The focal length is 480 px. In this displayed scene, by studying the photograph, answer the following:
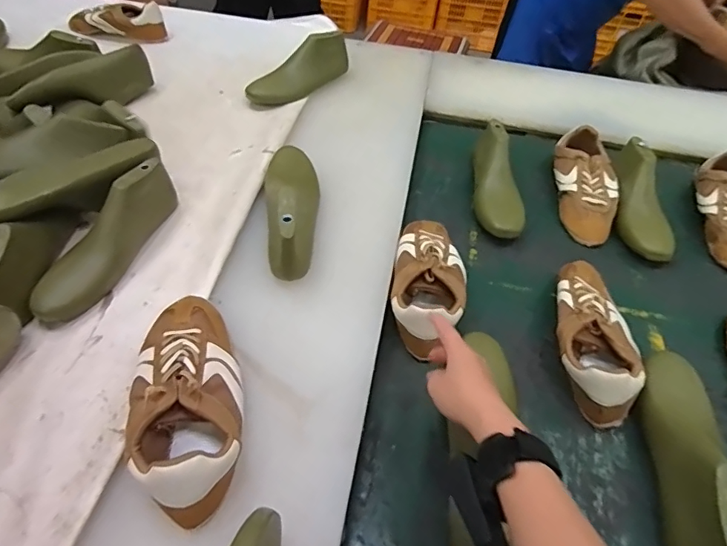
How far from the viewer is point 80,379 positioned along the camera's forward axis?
55.0 centimetres

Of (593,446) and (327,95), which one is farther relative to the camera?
(327,95)

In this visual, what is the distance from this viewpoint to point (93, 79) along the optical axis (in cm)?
82.5

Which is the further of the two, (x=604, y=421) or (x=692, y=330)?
(x=692, y=330)

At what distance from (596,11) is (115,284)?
132.3 centimetres

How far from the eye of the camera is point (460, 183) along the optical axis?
0.920 meters

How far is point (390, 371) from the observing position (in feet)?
2.130

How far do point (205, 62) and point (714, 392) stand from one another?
1115 millimetres

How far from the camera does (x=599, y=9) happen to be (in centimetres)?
122.9

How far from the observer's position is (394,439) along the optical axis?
59.7 centimetres

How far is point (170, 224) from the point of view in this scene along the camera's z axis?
720mm

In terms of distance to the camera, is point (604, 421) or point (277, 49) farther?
point (277, 49)

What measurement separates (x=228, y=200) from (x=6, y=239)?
302 mm

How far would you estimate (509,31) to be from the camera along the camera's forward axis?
4.214 feet

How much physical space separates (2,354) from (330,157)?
0.553m

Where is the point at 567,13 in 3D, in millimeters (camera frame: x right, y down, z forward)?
(529, -681, 1220)

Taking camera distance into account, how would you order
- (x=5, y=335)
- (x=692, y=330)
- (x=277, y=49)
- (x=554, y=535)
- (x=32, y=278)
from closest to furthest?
(x=554, y=535), (x=5, y=335), (x=32, y=278), (x=692, y=330), (x=277, y=49)

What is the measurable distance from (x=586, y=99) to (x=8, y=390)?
3.804 feet

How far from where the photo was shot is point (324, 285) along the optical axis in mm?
681

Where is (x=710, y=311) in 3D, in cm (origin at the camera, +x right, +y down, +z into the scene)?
(51.9, 5.2, 76.4)

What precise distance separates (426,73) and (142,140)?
2.196 feet

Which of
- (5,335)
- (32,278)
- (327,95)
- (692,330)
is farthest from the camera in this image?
(327,95)

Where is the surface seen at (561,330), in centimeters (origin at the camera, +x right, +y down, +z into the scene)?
(25.4, 7.1, 65.0)
